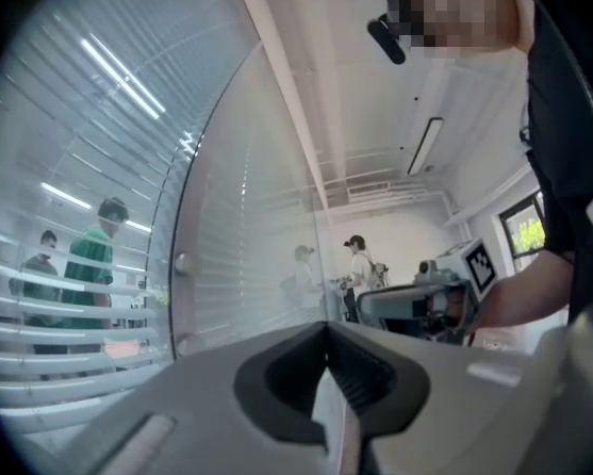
Give me the depth of the spot at pixel (x=249, y=267). [millimetres] No need to be exact.
361 millimetres.
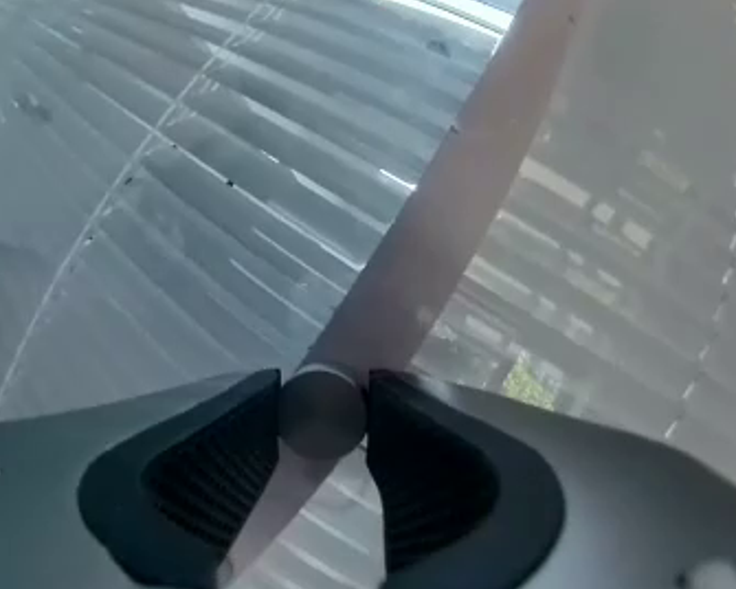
Give me the depth of the spot at pixel (x=398, y=229). [millimetres] No need to be exact.
113 millimetres.
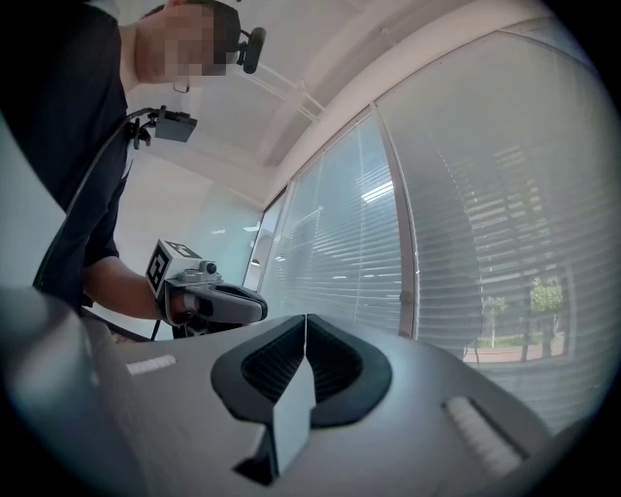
Give me the depth of the spot at pixel (x=271, y=159). [millimetres] No need to be exact.
2430 millimetres.
